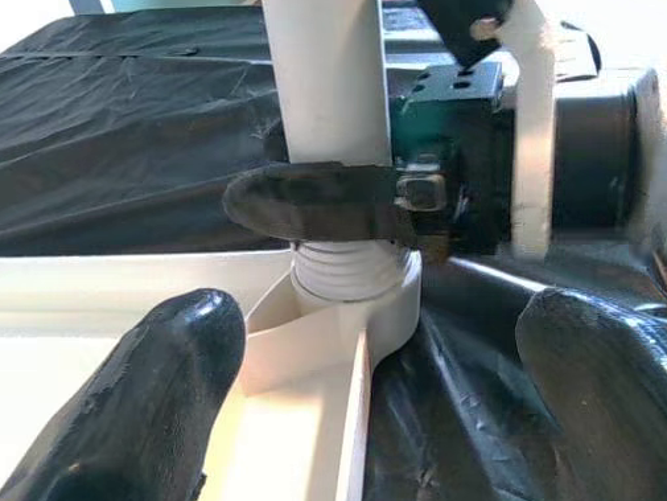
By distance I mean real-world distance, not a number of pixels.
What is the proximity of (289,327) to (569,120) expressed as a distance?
0.376 ft

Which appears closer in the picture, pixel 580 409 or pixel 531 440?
pixel 580 409

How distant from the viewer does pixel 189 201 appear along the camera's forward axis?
33.1 cm

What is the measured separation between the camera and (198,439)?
0.081 meters

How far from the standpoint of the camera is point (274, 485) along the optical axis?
0.177 m

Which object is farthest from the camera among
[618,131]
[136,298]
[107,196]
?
[107,196]

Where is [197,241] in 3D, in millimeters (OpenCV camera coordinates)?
(-75, -5, 301)

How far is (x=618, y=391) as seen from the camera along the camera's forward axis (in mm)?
72

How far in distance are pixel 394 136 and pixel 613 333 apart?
0.107 m

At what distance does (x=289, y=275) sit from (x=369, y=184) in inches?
2.65

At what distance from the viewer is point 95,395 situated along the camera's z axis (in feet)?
0.214

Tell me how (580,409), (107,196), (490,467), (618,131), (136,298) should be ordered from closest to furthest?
(580,409)
(618,131)
(490,467)
(136,298)
(107,196)

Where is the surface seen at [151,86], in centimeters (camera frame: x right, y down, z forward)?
(-16.5, -14.8, 49.4)

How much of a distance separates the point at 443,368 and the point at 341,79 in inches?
4.74

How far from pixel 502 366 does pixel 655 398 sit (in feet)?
0.507

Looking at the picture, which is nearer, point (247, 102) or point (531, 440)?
point (531, 440)

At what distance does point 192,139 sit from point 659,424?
0.367m

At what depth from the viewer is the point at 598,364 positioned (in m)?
0.077

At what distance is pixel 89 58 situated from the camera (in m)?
0.605

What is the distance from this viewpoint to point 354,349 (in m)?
0.209

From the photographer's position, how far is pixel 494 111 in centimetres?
15.1

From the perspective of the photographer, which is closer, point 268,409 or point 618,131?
point 618,131

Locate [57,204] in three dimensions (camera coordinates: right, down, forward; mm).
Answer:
(-180, -30, 353)
